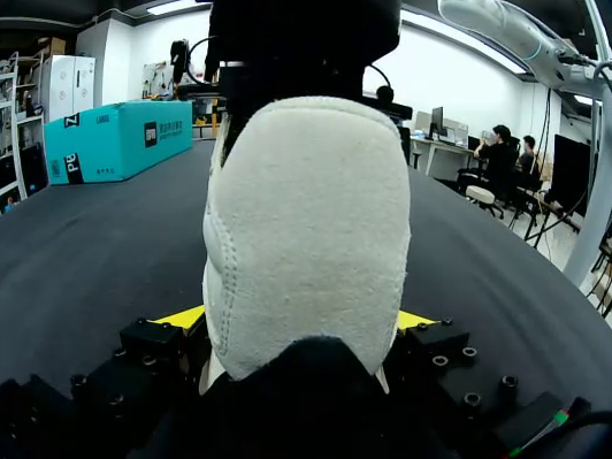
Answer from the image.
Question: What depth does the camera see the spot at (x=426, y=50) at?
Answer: The depth is 254.3 centimetres.

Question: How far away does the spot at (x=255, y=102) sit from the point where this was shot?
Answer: The depth is 11.0 centimetres.

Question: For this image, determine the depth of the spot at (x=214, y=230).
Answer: That's 6.2 centimetres.

